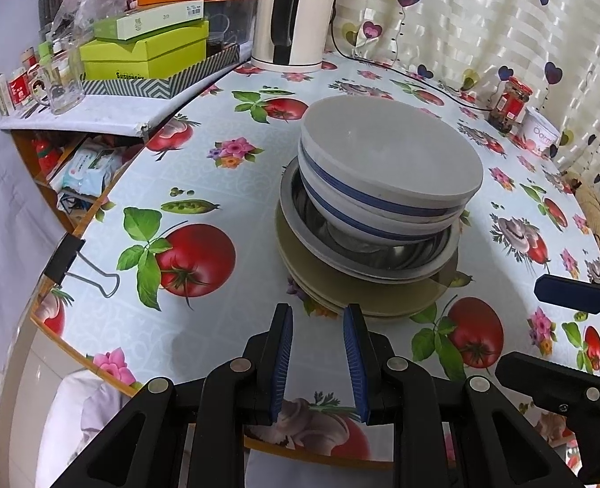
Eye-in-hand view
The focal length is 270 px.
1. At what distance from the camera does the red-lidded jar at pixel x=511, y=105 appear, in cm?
~41.0 cm
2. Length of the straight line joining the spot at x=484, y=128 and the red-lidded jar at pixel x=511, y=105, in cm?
~10.0 cm
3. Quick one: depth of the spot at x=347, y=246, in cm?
~15.8 cm
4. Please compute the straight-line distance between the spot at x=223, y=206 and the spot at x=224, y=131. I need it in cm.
~12.3 cm
